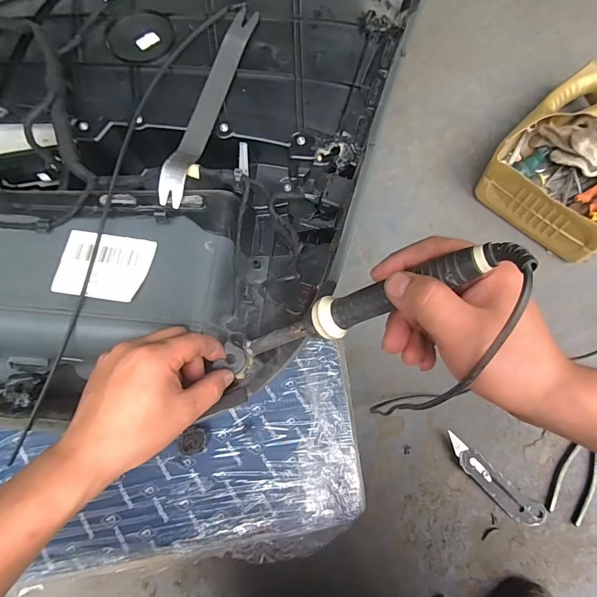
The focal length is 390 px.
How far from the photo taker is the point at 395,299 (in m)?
0.218

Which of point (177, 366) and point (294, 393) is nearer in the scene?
point (177, 366)

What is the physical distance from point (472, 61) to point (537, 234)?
0.367 meters

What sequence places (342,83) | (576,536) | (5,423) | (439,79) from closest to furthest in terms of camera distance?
(5,423), (342,83), (576,536), (439,79)

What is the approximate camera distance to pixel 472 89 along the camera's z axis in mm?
708

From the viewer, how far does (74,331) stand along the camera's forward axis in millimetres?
356

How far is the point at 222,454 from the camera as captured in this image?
0.388 metres

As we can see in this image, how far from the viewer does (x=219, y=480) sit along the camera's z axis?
37.9cm

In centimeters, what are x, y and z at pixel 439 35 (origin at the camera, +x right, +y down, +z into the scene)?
(26.5, -48.2, 73.8)

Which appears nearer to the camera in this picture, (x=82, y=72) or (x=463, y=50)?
(x=82, y=72)

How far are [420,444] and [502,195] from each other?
394 millimetres

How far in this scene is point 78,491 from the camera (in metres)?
0.248

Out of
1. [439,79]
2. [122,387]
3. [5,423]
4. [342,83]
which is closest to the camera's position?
[122,387]

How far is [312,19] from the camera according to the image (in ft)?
1.480

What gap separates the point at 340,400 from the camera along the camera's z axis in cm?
39.2

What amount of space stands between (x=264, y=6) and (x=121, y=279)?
1.097ft

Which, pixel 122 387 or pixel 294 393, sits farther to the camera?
pixel 294 393

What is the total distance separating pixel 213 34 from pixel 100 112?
14.1 cm

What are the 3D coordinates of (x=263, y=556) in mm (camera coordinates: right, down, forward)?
(-34, 257, 374)

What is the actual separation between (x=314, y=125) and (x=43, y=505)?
0.382 m

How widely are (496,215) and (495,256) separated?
1.585ft

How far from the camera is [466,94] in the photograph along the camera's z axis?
27.64 inches

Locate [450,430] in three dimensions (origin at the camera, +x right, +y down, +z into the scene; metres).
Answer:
(0.215, 0.187, 0.518)
